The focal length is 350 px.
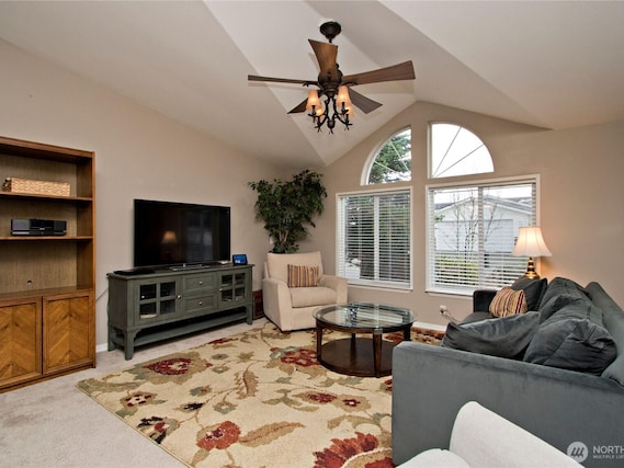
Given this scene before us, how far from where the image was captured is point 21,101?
124 inches

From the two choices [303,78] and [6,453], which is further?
[303,78]

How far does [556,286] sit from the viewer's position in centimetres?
264

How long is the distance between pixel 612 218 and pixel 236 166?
4.52m

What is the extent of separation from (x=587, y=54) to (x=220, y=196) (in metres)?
4.15

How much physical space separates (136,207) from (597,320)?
4012mm

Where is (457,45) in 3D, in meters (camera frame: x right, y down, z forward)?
(1.10, -1.42, 2.61)

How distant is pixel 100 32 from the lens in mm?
2925

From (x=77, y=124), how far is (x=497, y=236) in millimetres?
4691

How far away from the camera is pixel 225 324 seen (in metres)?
4.58

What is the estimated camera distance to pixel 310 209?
537 cm

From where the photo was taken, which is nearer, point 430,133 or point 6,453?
point 6,453

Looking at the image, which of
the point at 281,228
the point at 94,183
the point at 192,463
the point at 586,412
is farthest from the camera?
the point at 281,228

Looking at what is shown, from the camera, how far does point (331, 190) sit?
5.42 m

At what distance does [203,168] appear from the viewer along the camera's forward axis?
15.5 ft

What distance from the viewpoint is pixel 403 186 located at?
4.70 metres

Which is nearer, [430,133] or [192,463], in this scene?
[192,463]

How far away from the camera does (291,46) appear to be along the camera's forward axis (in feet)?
10.4

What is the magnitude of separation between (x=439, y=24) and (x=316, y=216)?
3.51m

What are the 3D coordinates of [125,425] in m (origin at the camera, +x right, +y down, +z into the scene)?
(-1.18, 1.22, 2.23)

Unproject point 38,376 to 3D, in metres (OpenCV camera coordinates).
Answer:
(-2.22, 1.16, 2.87)

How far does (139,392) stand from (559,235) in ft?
13.8

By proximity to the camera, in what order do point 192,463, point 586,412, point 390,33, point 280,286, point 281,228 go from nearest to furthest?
1. point 586,412
2. point 192,463
3. point 390,33
4. point 280,286
5. point 281,228
